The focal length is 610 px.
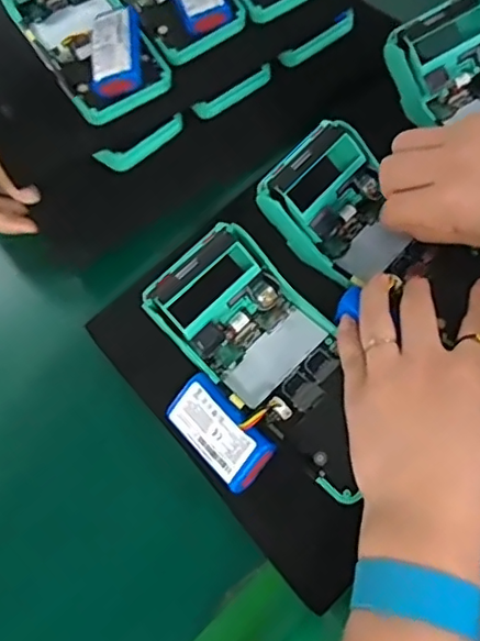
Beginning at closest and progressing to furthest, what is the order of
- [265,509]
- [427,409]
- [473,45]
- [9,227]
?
[427,409]
[265,509]
[473,45]
[9,227]

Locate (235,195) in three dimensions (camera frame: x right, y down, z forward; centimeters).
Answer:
(-0.4, -10.7, 51.9)

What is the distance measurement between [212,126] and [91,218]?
12.6 centimetres

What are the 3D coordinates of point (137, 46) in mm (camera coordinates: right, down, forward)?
(-77, -206, 456)

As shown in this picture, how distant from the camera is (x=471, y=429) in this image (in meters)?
0.29

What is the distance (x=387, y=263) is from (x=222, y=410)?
142 mm

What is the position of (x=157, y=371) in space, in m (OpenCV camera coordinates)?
(-0.057, 0.035, 0.436)

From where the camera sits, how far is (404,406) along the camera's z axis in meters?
0.30

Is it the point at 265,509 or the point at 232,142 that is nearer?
the point at 265,509

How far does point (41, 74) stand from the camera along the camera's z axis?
0.48m

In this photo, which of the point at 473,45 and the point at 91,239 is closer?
the point at 473,45

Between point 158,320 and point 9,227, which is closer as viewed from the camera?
point 158,320

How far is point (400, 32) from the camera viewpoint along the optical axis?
412 mm

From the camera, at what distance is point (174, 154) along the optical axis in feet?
1.68

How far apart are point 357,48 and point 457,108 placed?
0.419ft

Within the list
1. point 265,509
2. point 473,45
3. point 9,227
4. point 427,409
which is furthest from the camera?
point 9,227

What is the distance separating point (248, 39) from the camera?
486 mm

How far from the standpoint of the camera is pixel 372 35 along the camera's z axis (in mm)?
522

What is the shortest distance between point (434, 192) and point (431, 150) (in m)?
0.02

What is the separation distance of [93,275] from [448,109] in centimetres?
30.6

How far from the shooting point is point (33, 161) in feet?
1.61

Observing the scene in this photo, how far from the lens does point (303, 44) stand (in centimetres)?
50.9

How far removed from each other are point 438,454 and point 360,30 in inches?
15.46
